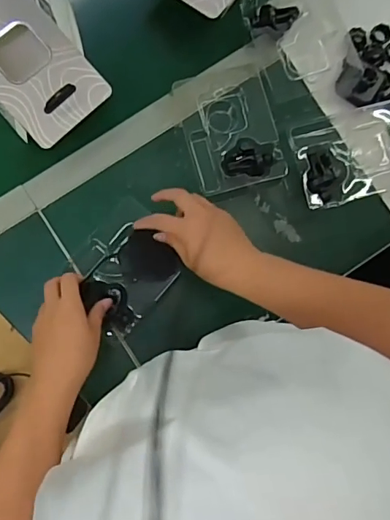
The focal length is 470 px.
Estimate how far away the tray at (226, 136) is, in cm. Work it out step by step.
Opposite edges: (217, 89), (248, 186)
Physical size ≈ 13.5 cm
Apparent size = √((248 − 217)² + (186 − 89)²) = 102 px
Distance = focal length × physical size ÷ apparent size = 470 × 13.5 ÷ 102 = 62.2 cm
